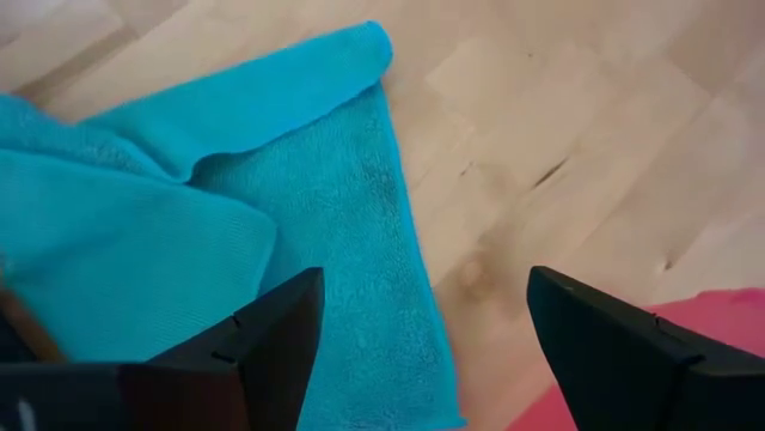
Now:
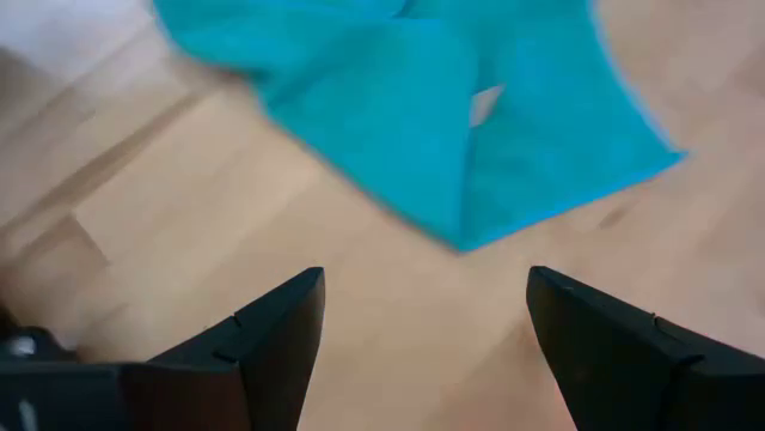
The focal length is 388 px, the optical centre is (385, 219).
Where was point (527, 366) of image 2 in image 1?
[459, 309]
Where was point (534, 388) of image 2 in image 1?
[465, 328]
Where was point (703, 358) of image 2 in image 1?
on the gripper
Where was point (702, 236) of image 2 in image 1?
[622, 195]
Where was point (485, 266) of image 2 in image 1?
[425, 216]
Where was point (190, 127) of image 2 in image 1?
[127, 64]
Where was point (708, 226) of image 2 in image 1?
[627, 187]
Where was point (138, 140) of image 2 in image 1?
[66, 74]
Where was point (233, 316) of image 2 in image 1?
on the gripper
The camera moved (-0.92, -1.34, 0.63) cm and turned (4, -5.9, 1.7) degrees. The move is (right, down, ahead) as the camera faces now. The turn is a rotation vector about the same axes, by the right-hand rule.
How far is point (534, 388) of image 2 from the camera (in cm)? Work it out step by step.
Same point in image 1: (465, 328)
Lens distortion: small
With the camera's turn undone = (465, 328) rotated by (-4, 5.9, -1.7) degrees = (514, 358)
Parallax in y = 358 - 388 = -30 px
Pixels from centre = 358 - 219 = 139 px
Depth = (focal length · move down - pixels from centre · move ahead) / parallax = (388 · (-1.34) - 139 · 0.63) / (-30) = (-519.92 - 87.57) / (-30) = -607.49 / (-30) = 20.2 cm
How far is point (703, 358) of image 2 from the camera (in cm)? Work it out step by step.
Same point in image 1: it moves with the camera, so can't triangulate
Depth ≈ 5.7 cm
